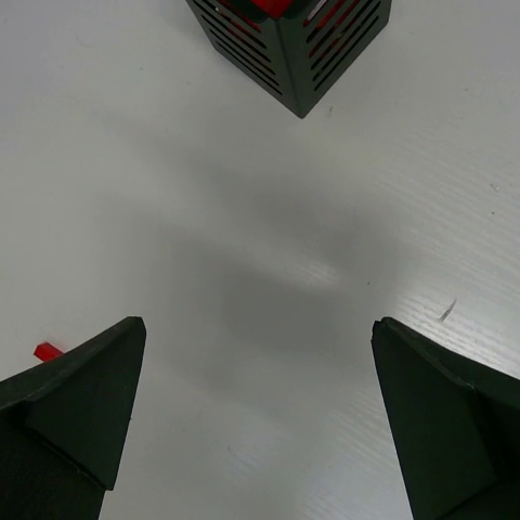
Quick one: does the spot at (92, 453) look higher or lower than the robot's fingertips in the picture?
In the picture, the spot at (92, 453) appears lower than the robot's fingertips.

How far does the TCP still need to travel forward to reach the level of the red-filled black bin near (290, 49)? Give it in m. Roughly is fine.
About 0.10 meters, forward only.

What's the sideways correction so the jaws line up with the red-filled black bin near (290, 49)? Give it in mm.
Close to 14 millimeters to the right.

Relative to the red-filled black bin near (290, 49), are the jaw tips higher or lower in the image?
The jaw tips are lower in the image.

